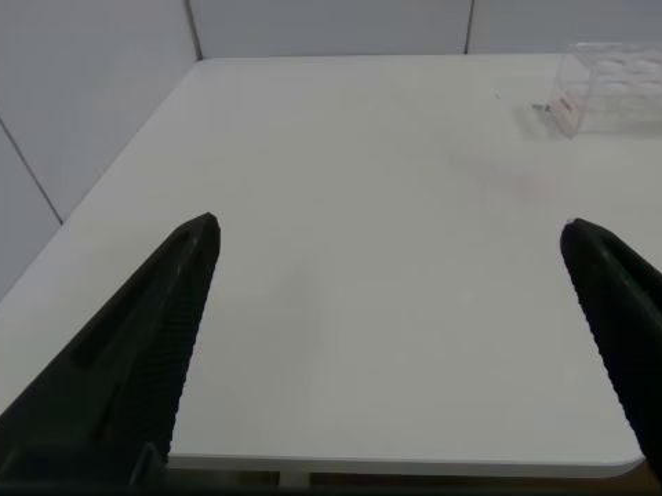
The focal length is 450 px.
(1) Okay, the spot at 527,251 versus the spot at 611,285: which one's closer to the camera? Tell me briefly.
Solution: Closer: the spot at 611,285
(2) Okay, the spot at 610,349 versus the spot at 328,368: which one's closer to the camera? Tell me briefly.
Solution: Closer: the spot at 610,349
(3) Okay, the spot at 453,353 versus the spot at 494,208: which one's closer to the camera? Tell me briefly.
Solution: Closer: the spot at 453,353
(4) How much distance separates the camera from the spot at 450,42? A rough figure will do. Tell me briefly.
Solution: Roughly 624 millimeters from the viewpoint.
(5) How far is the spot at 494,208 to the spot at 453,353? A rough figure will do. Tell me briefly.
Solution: Straight line: 155 millimeters.
